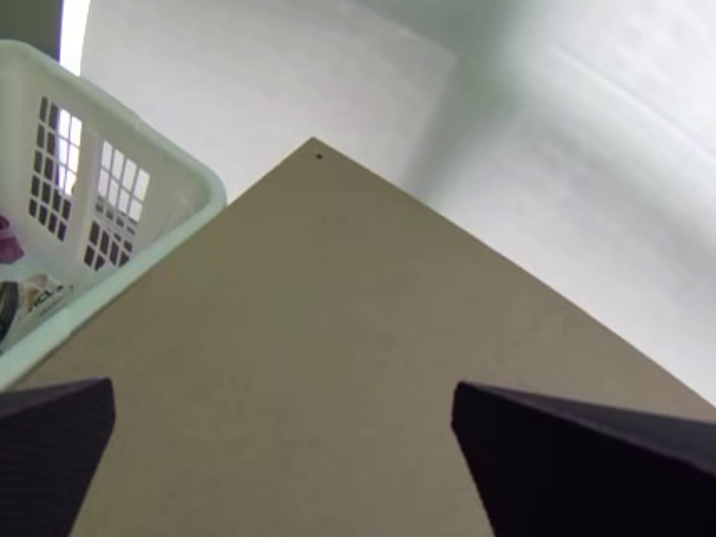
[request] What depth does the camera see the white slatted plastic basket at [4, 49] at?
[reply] 57.8 centimetres
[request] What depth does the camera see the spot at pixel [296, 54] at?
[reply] 63.6 centimetres
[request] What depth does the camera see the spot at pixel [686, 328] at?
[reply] 63.2 centimetres
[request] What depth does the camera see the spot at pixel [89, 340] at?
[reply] 38.3 centimetres
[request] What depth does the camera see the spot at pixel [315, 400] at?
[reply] 42.1 centimetres
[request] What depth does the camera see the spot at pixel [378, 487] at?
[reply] 39.1 centimetres
